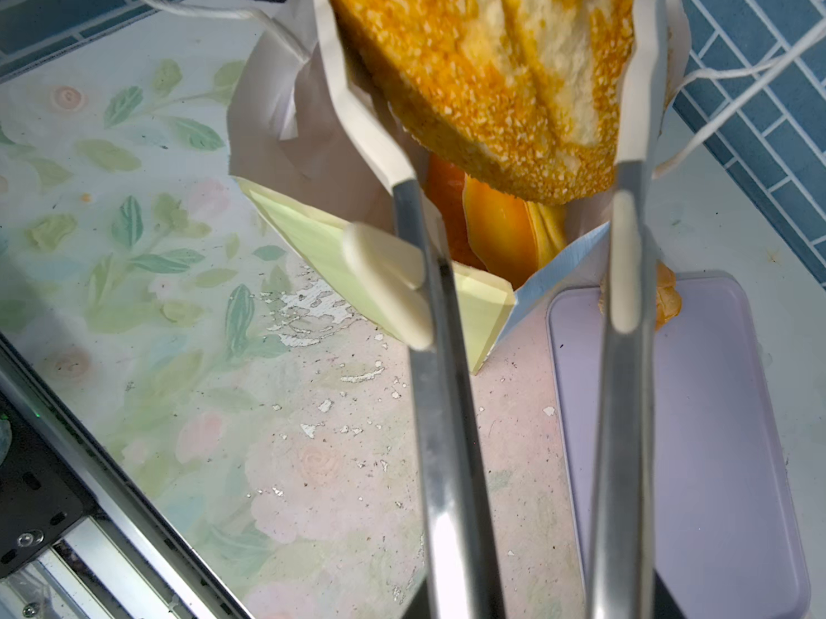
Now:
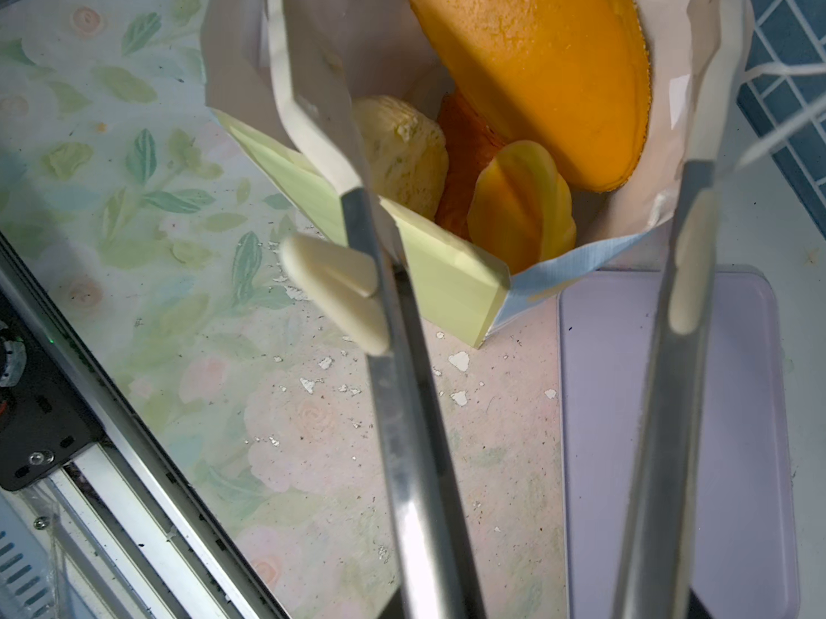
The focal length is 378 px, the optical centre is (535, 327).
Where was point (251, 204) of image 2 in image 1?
[241, 257]
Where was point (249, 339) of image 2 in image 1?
[245, 390]
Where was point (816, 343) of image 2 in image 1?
[789, 335]
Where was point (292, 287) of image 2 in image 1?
[287, 334]
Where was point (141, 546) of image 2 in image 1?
out of view
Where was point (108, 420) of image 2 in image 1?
[100, 490]
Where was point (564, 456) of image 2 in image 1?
[569, 470]
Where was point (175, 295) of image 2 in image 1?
[167, 354]
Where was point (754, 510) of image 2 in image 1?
[755, 502]
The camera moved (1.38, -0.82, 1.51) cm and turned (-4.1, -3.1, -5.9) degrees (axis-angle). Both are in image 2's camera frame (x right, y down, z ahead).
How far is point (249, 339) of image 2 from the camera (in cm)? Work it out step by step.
In image 1: (245, 390)
Lens distortion: small
With the camera's turn undone = (245, 390) rotated by (4.1, 3.1, 5.9) degrees = (275, 333)
Disparity in x = 275 - 249 = 26 px
Pixels from centre = 275 - 535 = -260 px
Depth = (focal length × move right - pixels from centre × move ahead) / disparity = (378 × 1.38 - (-260) × 1.51) / 26 = (521.64 - (-392.6)) / 26 = 914.24 / 26 = 35.2 cm
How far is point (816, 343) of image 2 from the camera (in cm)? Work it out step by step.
In image 1: (789, 335)
Lens distortion: small
With the camera's turn undone = (789, 335) rotated by (4.1, 3.1, 5.9) degrees = (819, 336)
Disparity in y = 336 - 343 = -7 px, too small to triangulate
Depth ≈ 47.7 cm
